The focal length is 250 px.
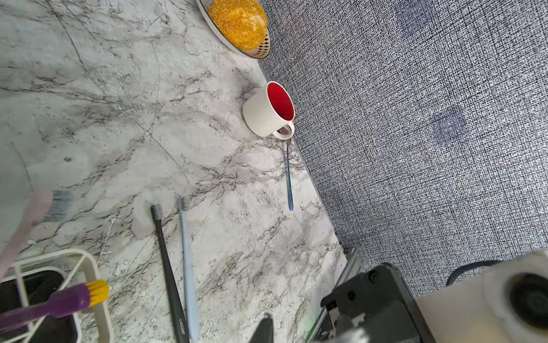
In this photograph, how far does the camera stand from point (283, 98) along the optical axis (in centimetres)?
54.0

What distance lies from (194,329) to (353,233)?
1.686 ft

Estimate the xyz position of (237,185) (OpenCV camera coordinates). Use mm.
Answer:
(-64, 27, 463)

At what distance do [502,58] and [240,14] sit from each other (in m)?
0.520

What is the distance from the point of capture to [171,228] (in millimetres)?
355

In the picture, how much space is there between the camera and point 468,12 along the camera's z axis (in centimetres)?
45.5

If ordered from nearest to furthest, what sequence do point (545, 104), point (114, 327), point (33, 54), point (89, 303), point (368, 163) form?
1. point (89, 303)
2. point (114, 327)
3. point (33, 54)
4. point (545, 104)
5. point (368, 163)

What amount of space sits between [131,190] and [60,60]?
0.536ft

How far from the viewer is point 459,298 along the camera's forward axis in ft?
0.364

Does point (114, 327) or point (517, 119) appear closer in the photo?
point (114, 327)

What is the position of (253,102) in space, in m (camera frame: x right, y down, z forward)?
(-0.037, -0.127, 0.511)

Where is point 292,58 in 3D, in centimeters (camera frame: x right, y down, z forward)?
(5.5, -28.1, 67.4)

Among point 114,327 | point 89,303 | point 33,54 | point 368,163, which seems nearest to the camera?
point 89,303

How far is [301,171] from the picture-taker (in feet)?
2.068

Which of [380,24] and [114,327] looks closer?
[114,327]

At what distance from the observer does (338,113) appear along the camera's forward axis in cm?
64.3

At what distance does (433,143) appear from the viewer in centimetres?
53.9

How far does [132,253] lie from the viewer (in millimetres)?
312

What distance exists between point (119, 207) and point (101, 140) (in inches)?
3.21

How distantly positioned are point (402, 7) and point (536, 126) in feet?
1.150

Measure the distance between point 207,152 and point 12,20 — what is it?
24.6 cm

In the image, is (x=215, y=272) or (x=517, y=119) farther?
(x=517, y=119)

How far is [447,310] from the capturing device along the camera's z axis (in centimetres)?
11.6
